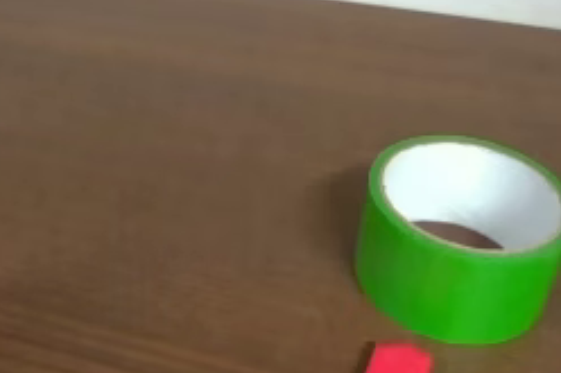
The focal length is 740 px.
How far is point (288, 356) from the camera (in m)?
0.310
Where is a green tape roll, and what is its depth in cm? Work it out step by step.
Location: (464, 295)
Opposite edges: (365, 208), (556, 272)
Size in the image = √((556 - 365)² + (272 - 208)²) = 201 px
True size ≈ 8.2 cm
Depth = focal length × true size / size in the image = 740 × 8.2 / 201 = 30.2 cm
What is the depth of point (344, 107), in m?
0.477
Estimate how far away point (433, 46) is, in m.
0.554
